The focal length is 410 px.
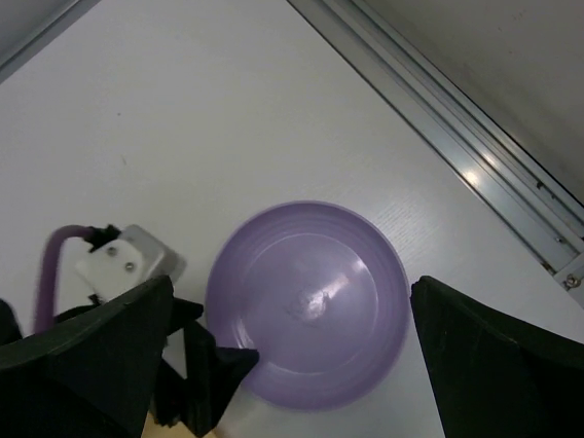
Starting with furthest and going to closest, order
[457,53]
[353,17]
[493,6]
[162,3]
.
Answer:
1. [162,3]
2. [353,17]
3. [457,53]
4. [493,6]

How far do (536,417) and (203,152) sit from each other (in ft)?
1.416

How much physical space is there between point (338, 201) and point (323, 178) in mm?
30

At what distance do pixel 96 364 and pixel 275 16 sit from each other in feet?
1.561

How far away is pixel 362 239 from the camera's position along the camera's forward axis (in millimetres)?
408

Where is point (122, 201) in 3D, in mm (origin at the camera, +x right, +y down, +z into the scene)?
(-196, -21, 470)

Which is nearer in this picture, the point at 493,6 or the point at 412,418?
the point at 493,6

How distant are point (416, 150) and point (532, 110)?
112mm

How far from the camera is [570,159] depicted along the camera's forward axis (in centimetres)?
38.7

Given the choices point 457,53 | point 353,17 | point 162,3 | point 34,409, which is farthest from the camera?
point 162,3

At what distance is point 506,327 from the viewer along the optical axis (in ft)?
0.302

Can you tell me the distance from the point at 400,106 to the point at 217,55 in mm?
225

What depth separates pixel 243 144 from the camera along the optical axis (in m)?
0.455

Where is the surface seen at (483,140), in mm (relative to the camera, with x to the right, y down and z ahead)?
(199, -82, 416)

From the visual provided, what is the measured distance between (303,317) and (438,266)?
0.462 ft

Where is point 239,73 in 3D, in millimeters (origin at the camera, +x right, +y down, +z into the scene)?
(-62, -170, 475)

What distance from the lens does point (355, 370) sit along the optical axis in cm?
38.0

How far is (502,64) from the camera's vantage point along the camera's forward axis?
1.239 ft

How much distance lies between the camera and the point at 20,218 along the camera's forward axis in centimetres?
49.1

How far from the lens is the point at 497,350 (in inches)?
3.38

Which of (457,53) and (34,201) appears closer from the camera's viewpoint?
(457,53)

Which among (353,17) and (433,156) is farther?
(353,17)

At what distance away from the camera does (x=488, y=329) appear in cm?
9.1
